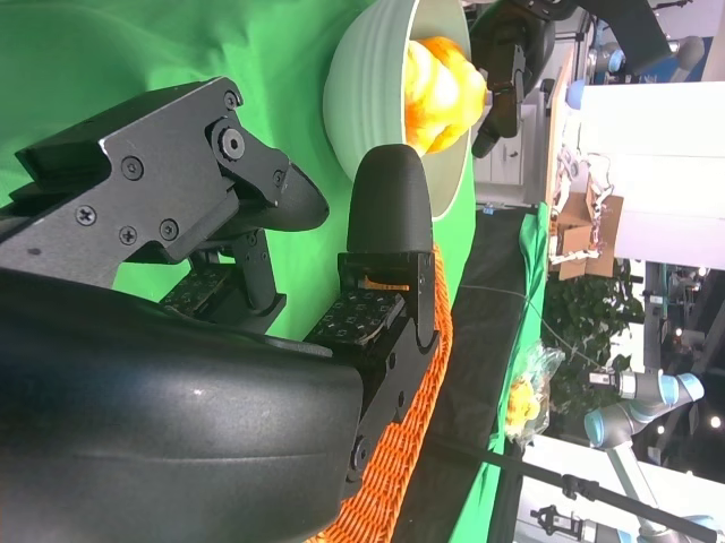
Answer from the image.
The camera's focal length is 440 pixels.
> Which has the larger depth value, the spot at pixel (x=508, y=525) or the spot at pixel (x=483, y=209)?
The spot at pixel (x=483, y=209)
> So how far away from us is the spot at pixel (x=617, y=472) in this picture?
144.9 cm
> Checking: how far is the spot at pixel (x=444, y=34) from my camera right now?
41.8 cm
